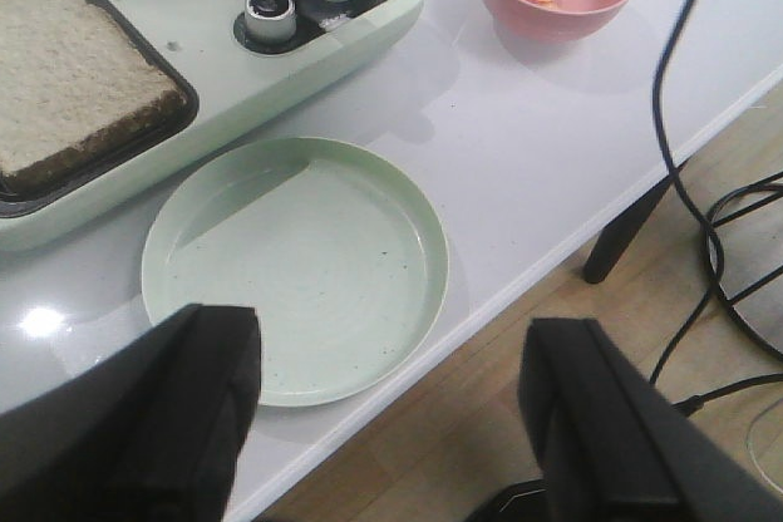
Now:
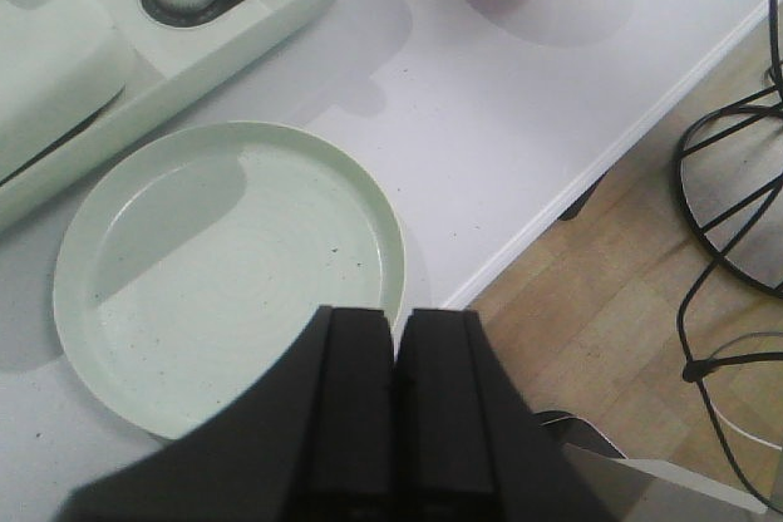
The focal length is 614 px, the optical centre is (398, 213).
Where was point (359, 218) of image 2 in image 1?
[407, 227]
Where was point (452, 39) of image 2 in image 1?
[495, 82]
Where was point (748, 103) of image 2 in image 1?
[774, 181]
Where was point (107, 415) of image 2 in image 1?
hidden
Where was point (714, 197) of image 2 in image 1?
[743, 270]
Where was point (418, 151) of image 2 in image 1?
[461, 174]
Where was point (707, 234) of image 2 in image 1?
[735, 305]
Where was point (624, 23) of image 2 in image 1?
[651, 76]
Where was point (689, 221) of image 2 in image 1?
[718, 293]
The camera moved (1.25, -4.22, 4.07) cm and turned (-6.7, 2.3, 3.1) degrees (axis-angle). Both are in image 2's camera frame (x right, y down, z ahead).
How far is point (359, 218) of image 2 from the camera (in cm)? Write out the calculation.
Match in image 1: (407, 227)
Lens distortion: small
With the camera's turn undone = (407, 227) rotated by (6.7, -2.3, -3.1) degrees = (381, 155)
Shift in y = 155 - 218 = -63 px
Pixels from centre = 155 - 213 = -58 px
Depth = (focal length · move down - pixels from centre · move ahead) / shift = (614 · (-4.22) - (-58) · 4.07) / (-63) = (-2591.08 - (-236.06)) / (-63) = -2355.02 / (-63) = 37.4 cm
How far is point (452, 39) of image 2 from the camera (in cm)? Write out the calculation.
Match in image 1: (495, 82)
Lens distortion: small
With the camera's turn undone = (495, 82) rotated by (6.7, -2.3, -3.1) degrees = (463, 1)
Shift in y = 1 - 39 = -38 px
Pixels from centre = 1 - 213 = -212 px
Depth = (focal length · move down - pixels from centre · move ahead) / shift = (614 · (-4.22) - (-212) · 4.07) / (-38) = (-2591.08 - (-862.84)) / (-38) = -1728.24 / (-38) = 45.5 cm
